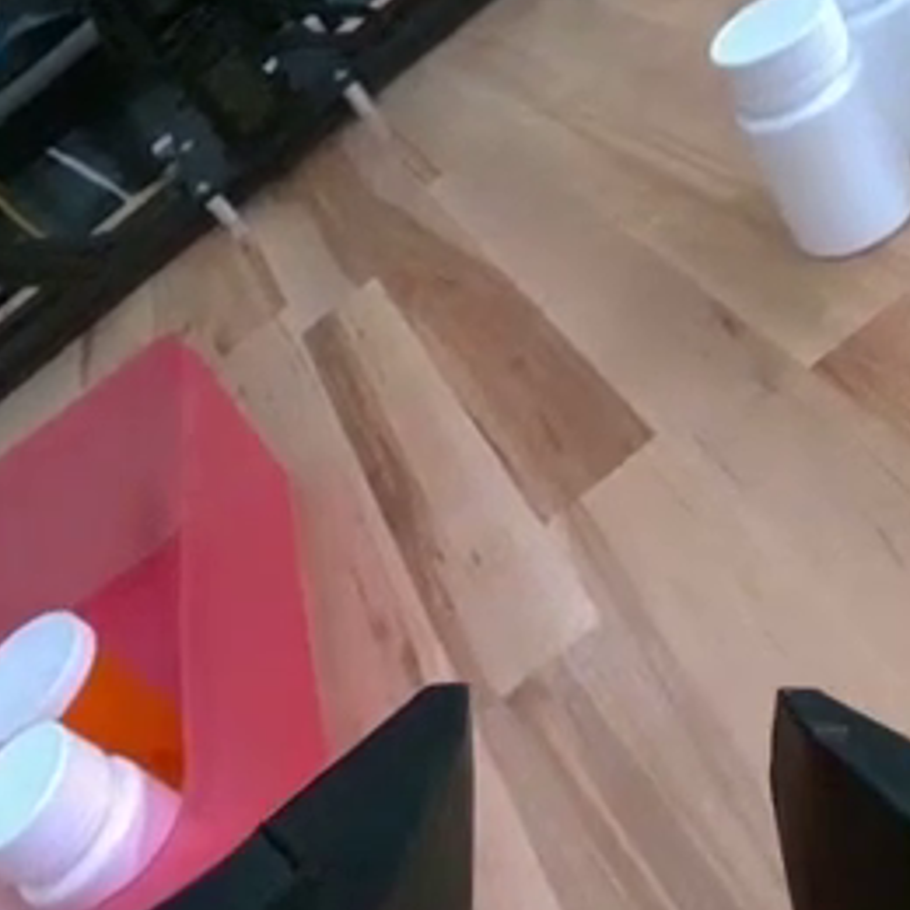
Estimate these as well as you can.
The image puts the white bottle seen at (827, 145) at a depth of 13 in.
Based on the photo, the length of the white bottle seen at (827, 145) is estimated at 3 in.
